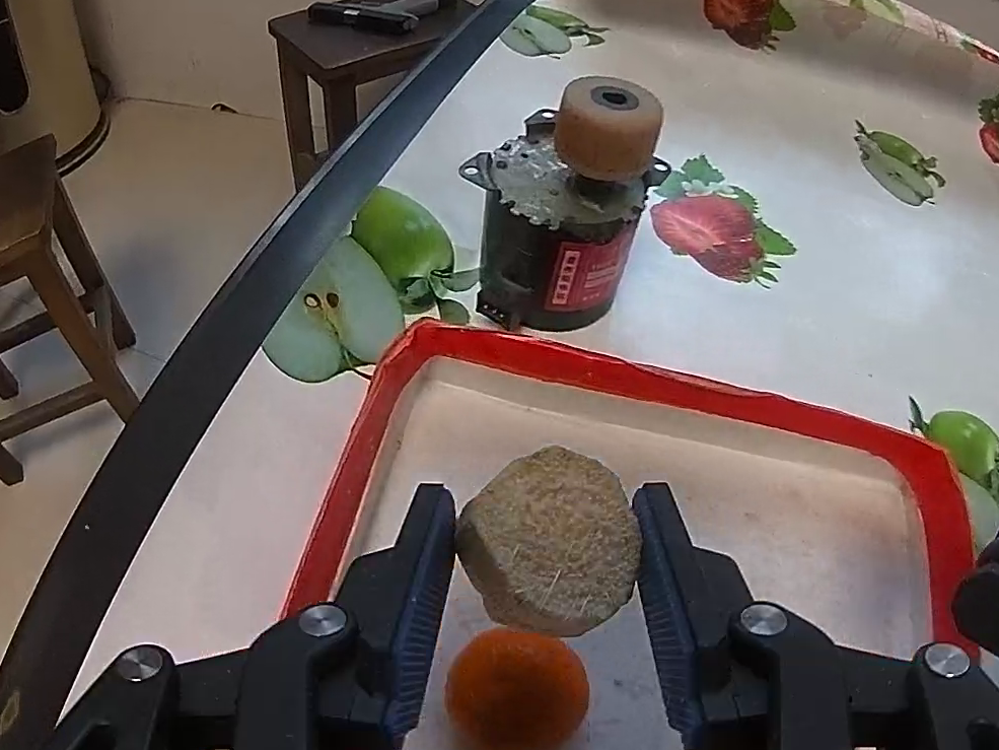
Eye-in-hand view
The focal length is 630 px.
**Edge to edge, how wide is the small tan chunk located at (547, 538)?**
30 mm

